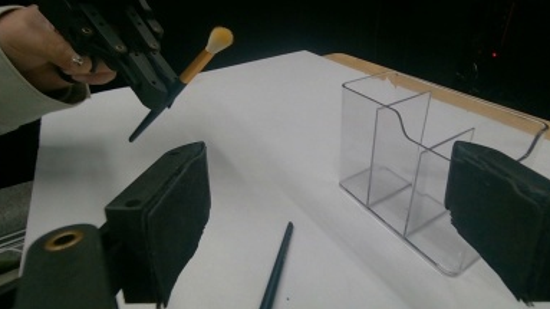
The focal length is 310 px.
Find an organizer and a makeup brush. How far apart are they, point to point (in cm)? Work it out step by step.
Organizer: at (411, 112), depth ≈ 24.8 cm
Makeup brush: at (220, 36), depth ≈ 18.6 cm
Offset in the image plane ≈ 14.2 cm
Depth offset = 24.8 - 18.6 = 6.2 cm
Straight-line distance = sqrt(offset in the image plane^2 + depth offset^2) = sqrt(14.2^2 + 6.2^2) = 15.5 cm
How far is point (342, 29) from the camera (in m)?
1.394
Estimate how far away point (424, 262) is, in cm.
22.4
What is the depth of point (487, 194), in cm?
7.8
